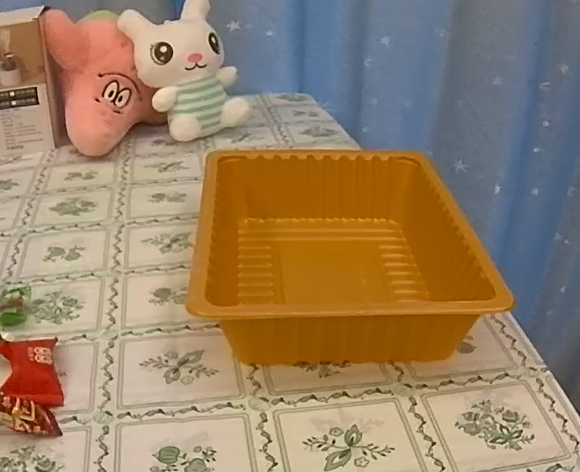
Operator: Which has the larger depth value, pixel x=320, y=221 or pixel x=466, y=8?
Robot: pixel x=466, y=8
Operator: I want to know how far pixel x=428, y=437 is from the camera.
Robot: 37.9 cm
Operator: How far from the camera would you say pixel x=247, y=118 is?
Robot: 87.9 cm
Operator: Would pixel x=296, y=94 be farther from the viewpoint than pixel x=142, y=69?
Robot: yes
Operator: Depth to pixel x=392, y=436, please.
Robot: 37.9 cm
